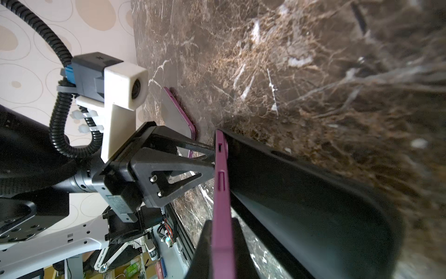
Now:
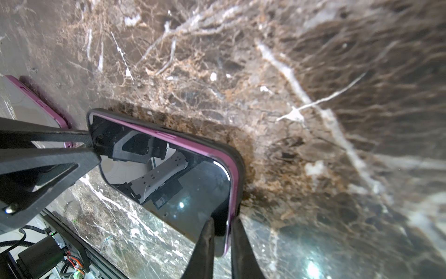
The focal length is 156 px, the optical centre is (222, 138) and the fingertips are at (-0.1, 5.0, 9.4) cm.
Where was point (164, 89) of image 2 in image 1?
[319, 134]
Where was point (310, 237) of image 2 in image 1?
out of view
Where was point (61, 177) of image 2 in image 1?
[189, 180]
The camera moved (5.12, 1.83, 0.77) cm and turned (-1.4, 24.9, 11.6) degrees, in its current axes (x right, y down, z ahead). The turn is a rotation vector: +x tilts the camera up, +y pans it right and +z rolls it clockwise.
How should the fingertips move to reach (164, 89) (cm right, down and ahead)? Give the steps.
In image 1: (319, 134)
Lens distortion: small
With the camera's turn undone = (319, 134) rotated by (1.4, -24.9, -11.6) degrees = (239, 121)
Shift in x = 239 - 164 = 75 px
Pixels from centre = 239 - 222 = 17 px
Depth = (focal length · move right - pixels from centre · move ahead) / shift = (156 · 5.12 - 17 · 0.77) / 75 = (798.72 - 13.09) / 75 = 785.63 / 75 = 10.5 cm
Right of the camera ≈ -4.0 cm
Down from the camera ≈ -3.1 cm
Offset = (right, down, depth) - fingertips = (-4.0, -3.1, 10.5) - (-0.1, 5.0, 9.4) = (-3.9, -8.1, 1.1) cm
Is that point where the fingertips would close? no
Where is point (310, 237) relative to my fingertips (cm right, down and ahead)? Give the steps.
In image 1: out of view, so can't triangulate
Depth ≈ 8.6 cm
Right of the camera ≈ 4.8 cm
Down from the camera ≈ 5.2 cm
Offset = (right, down, depth) - fingertips = (4.8, 5.2, 8.6) - (-0.1, 5.0, 9.4) = (4.9, 0.2, -0.8) cm
Is that point where the fingertips would close? maybe
